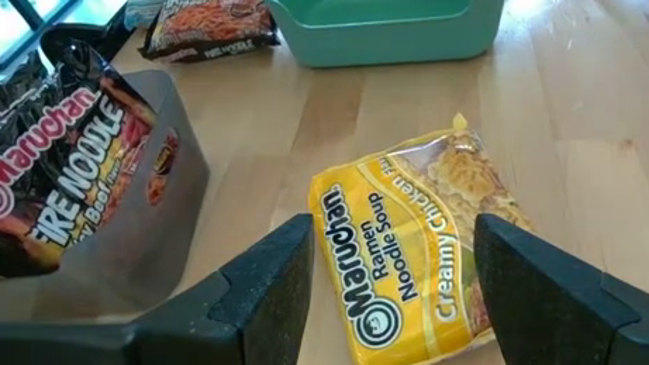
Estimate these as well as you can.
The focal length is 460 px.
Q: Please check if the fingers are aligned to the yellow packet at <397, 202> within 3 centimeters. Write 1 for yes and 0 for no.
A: 0
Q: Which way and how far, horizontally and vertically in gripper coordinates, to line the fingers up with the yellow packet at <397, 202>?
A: right by 16 millimeters; down by 60 millimeters
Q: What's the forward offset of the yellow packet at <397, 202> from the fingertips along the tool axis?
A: 137 millimeters
